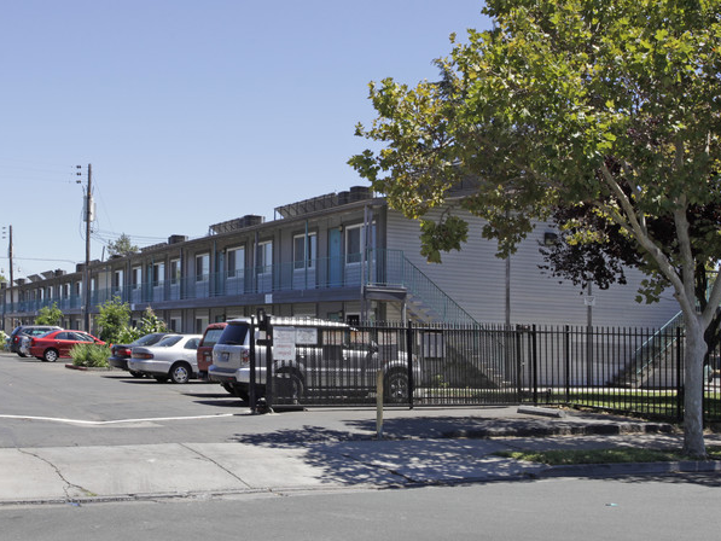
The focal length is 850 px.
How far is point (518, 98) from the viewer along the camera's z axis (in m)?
12.6

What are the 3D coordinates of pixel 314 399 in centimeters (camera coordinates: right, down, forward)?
(-92, 258, 1707)

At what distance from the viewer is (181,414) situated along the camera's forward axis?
53.3 ft

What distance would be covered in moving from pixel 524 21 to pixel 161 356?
53.1ft

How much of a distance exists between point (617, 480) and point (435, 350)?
289 inches

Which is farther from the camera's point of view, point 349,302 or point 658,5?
point 349,302

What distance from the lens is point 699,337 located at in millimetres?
13331

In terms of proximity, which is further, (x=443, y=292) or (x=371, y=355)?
(x=443, y=292)

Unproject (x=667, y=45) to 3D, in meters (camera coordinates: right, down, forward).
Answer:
(4.28, -3.15, 11.93)

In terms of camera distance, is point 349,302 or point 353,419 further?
point 349,302

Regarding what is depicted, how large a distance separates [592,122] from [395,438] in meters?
5.90

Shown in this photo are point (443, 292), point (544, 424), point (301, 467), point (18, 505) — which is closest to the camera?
point (18, 505)

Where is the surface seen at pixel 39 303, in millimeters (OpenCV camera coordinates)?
(-25213, 2607, 66848)

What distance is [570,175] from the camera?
1232cm

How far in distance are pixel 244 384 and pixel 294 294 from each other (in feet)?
41.3

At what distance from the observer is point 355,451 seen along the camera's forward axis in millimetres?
12625

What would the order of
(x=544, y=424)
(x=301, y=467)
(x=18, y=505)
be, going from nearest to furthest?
(x=18, y=505) < (x=301, y=467) < (x=544, y=424)

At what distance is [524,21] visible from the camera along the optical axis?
1326 centimetres

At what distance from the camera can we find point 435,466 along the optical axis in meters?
11.7

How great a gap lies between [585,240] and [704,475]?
28.3 ft

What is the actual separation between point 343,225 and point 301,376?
45.0 ft

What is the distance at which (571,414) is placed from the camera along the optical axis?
1827 centimetres

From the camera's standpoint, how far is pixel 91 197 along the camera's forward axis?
153 feet
